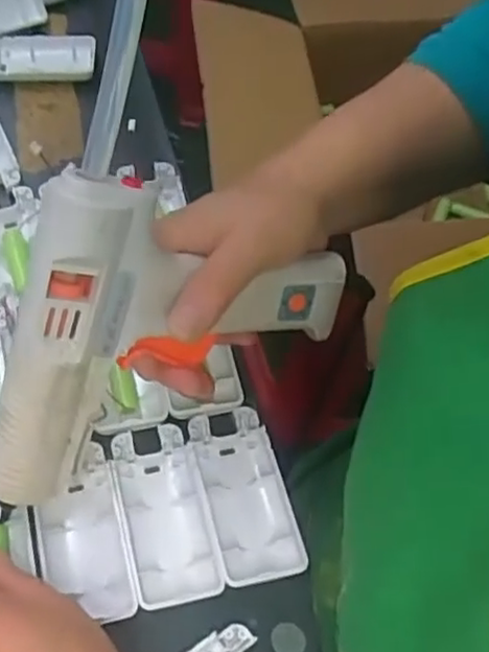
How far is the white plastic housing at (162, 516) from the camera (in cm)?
38.1
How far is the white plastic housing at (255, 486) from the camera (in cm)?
38.5
